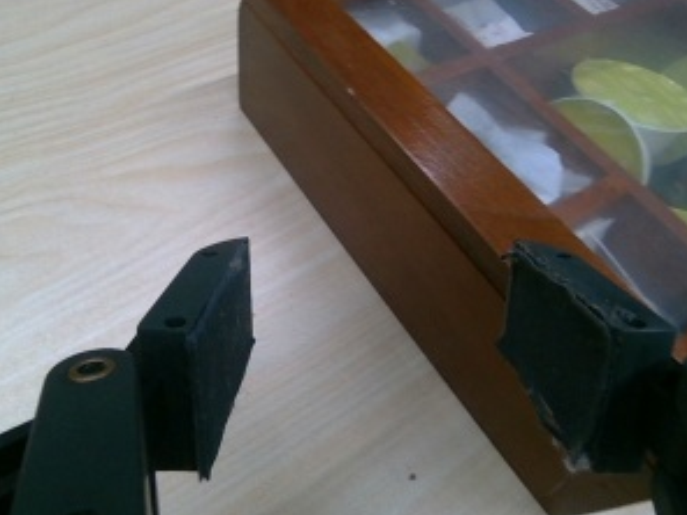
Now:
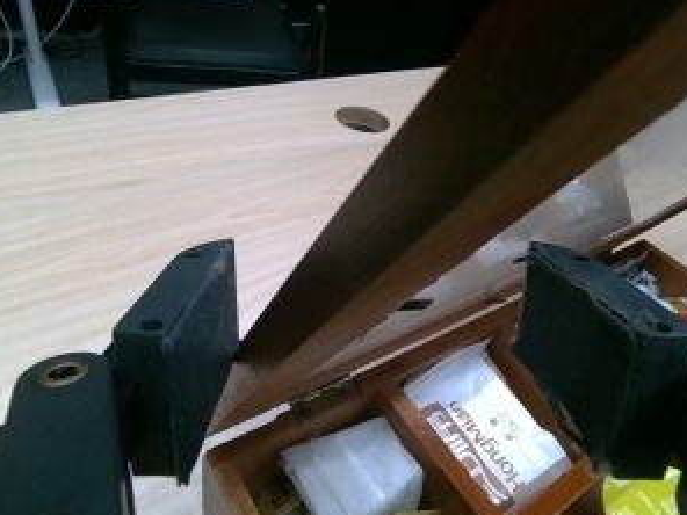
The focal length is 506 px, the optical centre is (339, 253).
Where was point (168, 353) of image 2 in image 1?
on the gripper
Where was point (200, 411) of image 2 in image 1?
on the gripper
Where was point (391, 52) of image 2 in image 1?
out of view
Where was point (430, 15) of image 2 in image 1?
out of view
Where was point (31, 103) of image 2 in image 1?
out of view
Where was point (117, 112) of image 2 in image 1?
out of view
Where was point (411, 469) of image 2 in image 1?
[411, 29]
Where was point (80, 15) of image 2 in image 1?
out of view
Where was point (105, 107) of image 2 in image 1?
out of view
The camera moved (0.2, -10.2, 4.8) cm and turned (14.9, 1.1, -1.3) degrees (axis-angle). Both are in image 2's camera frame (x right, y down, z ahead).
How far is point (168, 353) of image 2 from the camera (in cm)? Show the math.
In image 1: it moves with the camera, so can't triangulate
Estimated depth ≈ 6.4 cm
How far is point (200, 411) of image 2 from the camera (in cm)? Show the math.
In image 1: it moves with the camera, so can't triangulate
Estimated depth ≈ 7.7 cm
